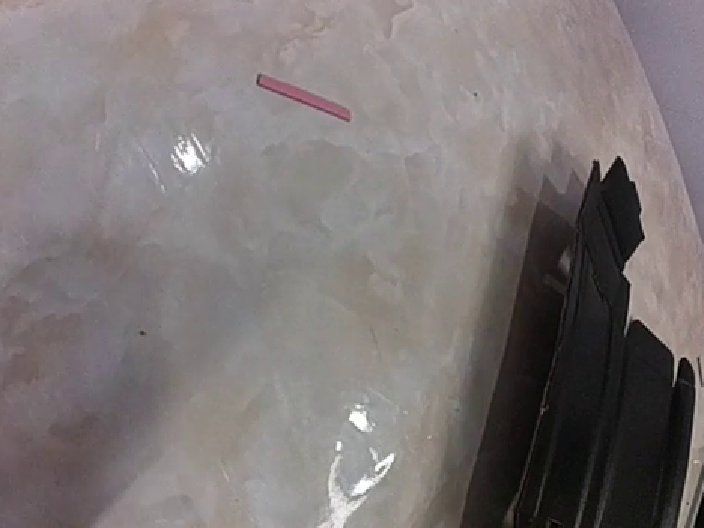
Does the surface at (619, 257) fall at a range of less than 10 centimeters from the camera?
No.
Estimate the camera's range to the surface at (115, 271).
12 centimeters.
Tell which is farther away: the surface at (125, 288) or the surface at (507, 15).
The surface at (507, 15).
At what distance from the camera does the surface at (65, 310) appear?
11 centimeters.
From this vantage point, how far off is the surface at (244, 193)?
14 centimeters.
Where along the depth axis is the surface at (364, 23), counting from the camera?
19 centimeters.
Quick check: how far is the surface at (244, 193) from the surface at (507, 15)?
19 centimeters.
